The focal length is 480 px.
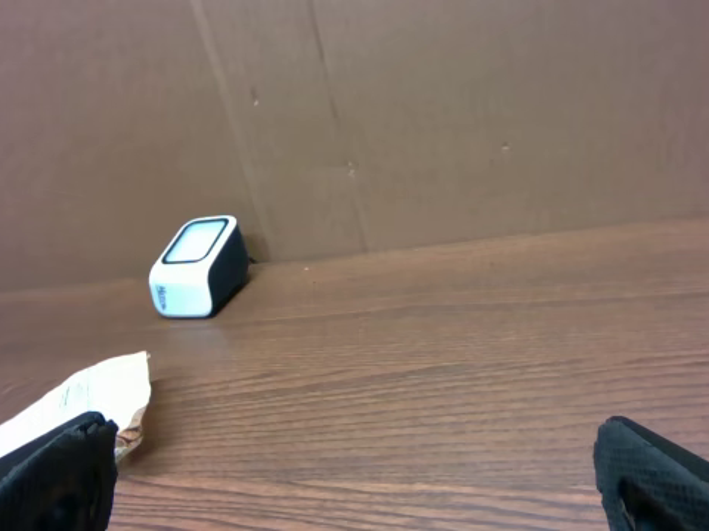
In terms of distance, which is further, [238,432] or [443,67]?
[443,67]

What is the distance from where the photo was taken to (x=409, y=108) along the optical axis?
1.861 ft

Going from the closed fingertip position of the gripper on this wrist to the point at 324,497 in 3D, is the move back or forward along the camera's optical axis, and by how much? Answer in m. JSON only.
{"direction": "forward", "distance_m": 0.219}

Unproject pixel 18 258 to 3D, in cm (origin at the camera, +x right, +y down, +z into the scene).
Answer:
(-59.2, -1.2, 85.3)

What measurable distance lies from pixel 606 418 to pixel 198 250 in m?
0.475

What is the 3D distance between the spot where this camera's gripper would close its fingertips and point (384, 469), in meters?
0.252

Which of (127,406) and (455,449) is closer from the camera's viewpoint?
(455,449)

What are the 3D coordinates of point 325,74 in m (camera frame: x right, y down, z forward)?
(-0.034, -0.229, 0.573)

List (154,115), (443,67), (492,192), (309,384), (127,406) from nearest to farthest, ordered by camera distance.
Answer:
(127,406)
(309,384)
(443,67)
(492,192)
(154,115)

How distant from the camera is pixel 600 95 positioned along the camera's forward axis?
0.511m

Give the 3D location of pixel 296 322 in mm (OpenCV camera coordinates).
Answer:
(-64, 63, 530)

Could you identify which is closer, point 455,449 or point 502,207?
point 455,449

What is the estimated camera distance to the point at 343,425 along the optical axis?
37.0cm

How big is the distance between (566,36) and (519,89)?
0.224 ft

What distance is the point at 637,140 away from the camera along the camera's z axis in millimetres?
522

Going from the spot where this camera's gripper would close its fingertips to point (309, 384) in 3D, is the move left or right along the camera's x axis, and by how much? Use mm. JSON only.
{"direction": "left", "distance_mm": 42}

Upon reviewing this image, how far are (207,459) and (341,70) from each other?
440mm

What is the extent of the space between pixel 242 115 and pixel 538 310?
43.3 cm

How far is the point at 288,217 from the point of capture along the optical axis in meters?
0.675

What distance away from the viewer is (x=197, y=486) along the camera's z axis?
13.70 inches

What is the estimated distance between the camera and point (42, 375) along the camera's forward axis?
1.811 feet

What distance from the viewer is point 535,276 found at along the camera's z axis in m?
0.506

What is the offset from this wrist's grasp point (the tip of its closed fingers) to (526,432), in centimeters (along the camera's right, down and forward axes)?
(11.5, 8.0, 22.8)

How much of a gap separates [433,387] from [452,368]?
0.027m

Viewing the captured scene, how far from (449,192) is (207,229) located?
0.315 m

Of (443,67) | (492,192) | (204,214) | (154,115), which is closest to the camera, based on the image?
(443,67)

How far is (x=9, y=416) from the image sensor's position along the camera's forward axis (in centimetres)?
48.6
